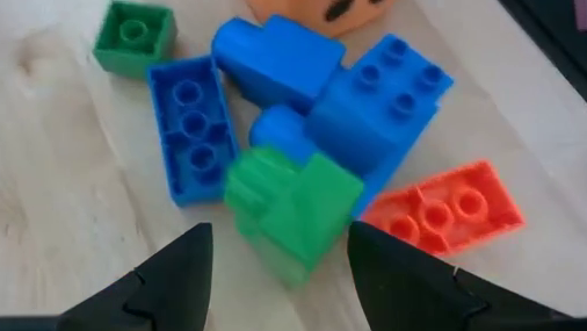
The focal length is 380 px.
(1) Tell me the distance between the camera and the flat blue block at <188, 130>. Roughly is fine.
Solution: The flat blue block at <188, 130> sits about 17cm away.
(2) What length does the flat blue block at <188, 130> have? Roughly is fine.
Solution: Roughly 7cm.
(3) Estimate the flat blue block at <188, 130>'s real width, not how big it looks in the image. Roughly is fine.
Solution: Somewhere near 3cm.
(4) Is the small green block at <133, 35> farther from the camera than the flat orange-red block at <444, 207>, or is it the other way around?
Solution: That would be the small green block.
